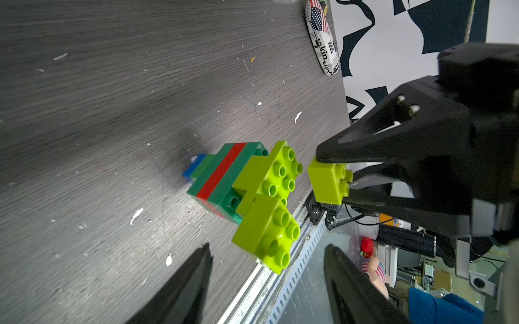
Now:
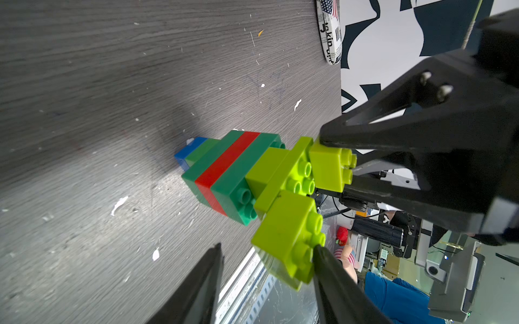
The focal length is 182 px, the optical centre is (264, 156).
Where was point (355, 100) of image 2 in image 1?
[363, 106]
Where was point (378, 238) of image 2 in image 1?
[410, 248]
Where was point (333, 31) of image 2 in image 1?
[326, 45]
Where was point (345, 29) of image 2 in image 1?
[343, 40]
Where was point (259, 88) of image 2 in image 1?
[256, 106]
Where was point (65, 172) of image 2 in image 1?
[95, 189]
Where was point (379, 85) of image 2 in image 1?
[384, 88]
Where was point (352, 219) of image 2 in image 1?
[374, 227]
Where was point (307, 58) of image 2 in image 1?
[304, 73]
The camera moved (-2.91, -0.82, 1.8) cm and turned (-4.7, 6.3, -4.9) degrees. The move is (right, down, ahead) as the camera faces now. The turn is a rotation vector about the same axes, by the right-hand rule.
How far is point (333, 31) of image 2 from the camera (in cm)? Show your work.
In image 1: (326, 45)
Lens distortion: small, but non-square pixels can throw off triangulation
Depth by eye ≈ 37.7 cm
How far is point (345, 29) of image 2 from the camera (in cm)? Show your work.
In image 1: (343, 40)
Lens distortion: small, but non-square pixels can throw off triangulation
Depth by eye ≈ 54.4 cm
